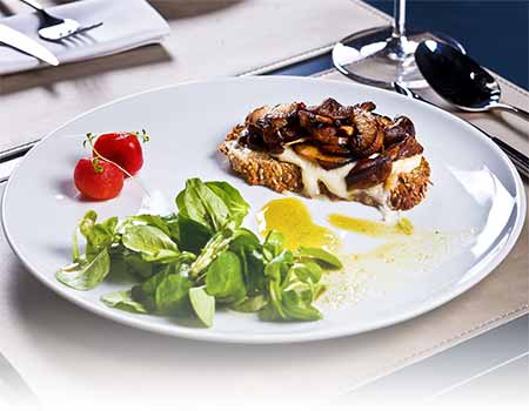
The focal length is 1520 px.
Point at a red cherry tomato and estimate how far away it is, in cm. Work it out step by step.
Position in the image: (98, 179)
Edges: (74, 170), (122, 187)
Span in pixels = √((122 − 74)² + (187 − 170)²) = 51 px
Real span ≈ 2.6 cm
Depth = focal length × real span ÷ span in pixels = 1520 × 2.6 ÷ 51 = 77.5 cm
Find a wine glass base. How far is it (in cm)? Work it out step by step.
Position in the image: (383, 56)
Edges: (333, 59), (463, 52)
Span in pixels = √((463 − 333)² + (59 − 52)²) = 130 px
Real span ≈ 8.1 cm
Depth = focal length × real span ÷ span in pixels = 1520 × 8.1 ÷ 130 = 94.7 cm
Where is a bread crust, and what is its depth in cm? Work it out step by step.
Position in the image: (294, 182)
Edges: (219, 149), (423, 194)
Span in pixels = √((423 − 219)² + (194 − 149)²) = 209 px
Real span ≈ 10.8 cm
Depth = focal length × real span ÷ span in pixels = 1520 × 10.8 ÷ 209 = 78.5 cm
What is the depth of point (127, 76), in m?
0.929
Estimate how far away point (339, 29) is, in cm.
97.8
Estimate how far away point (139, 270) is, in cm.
69.5
